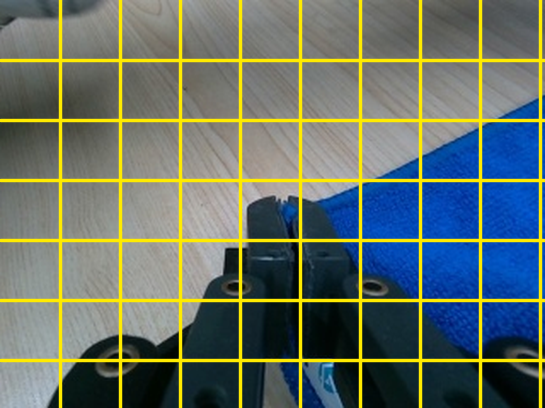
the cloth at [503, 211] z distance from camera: 11.3 centimeters
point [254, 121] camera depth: 15.7 centimeters
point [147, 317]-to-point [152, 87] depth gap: 5.7 centimeters
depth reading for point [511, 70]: 16.8 centimeters
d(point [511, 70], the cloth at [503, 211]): 9.0 centimeters
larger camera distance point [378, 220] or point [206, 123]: point [206, 123]
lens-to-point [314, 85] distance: 16.8 centimeters
